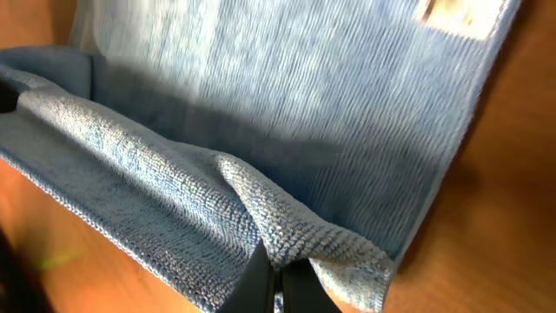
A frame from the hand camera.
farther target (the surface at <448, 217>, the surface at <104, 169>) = The surface at <104, 169>
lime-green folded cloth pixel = Not in this picture
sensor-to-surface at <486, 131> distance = 0.11 meters
